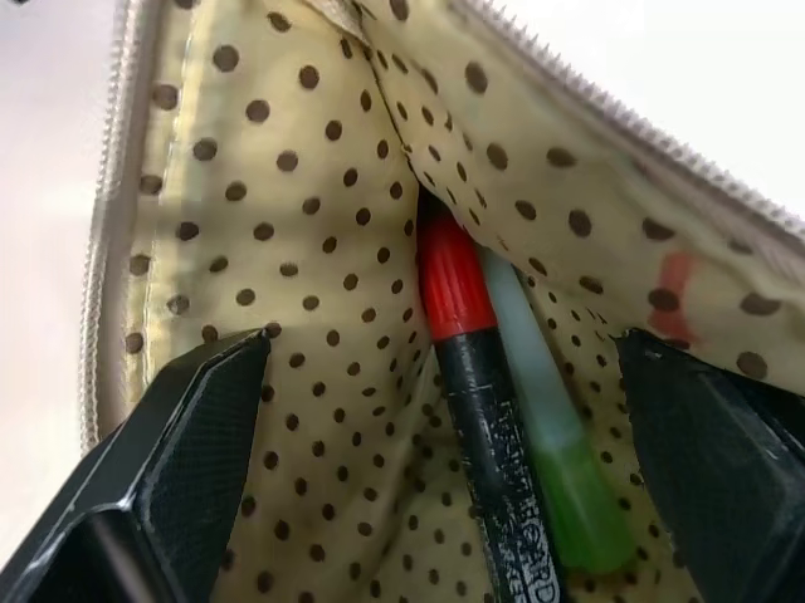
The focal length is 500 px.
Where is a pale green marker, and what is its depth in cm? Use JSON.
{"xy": [565, 485], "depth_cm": 11.6}
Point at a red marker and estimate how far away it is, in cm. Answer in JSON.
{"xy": [454, 295], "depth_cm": 11.7}
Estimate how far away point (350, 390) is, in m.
0.117
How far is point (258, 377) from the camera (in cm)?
9.2
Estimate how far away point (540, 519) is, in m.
0.113
